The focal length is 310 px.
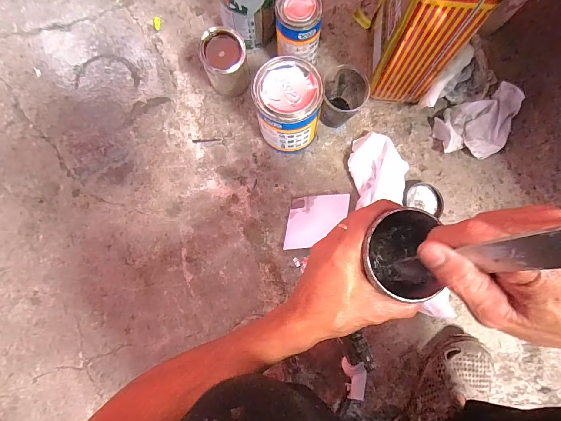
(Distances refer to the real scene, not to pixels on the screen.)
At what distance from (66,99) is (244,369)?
58.0 cm

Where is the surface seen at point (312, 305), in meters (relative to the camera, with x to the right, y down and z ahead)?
(0.029, 0.085, 0.275)

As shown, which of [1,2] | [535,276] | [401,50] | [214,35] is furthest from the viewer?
[1,2]

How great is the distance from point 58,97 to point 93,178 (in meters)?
0.160

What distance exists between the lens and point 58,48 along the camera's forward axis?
1.935 ft

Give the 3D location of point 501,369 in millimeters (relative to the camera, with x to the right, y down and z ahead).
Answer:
(407, 293, 547)

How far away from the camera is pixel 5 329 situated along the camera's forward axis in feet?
1.744

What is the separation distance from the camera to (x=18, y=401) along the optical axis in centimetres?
51.4

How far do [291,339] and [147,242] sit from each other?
378 millimetres

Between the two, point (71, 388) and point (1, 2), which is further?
point (1, 2)

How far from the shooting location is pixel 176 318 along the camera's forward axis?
1.777ft

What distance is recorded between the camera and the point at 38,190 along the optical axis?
0.562 m

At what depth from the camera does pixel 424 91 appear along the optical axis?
53.3 cm

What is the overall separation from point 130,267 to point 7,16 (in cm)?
50.8

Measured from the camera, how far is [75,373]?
0.525 metres

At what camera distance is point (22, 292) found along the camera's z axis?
1.785 feet

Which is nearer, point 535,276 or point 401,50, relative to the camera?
point 535,276

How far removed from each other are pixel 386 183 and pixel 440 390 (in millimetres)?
355

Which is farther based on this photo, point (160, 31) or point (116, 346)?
point (160, 31)

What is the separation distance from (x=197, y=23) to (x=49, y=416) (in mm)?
726

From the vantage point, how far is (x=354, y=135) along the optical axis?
58.0 cm

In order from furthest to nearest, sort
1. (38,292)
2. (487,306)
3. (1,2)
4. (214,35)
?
(1,2), (38,292), (214,35), (487,306)

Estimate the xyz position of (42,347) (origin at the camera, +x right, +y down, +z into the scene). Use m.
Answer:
(-0.392, 0.228, 0.529)
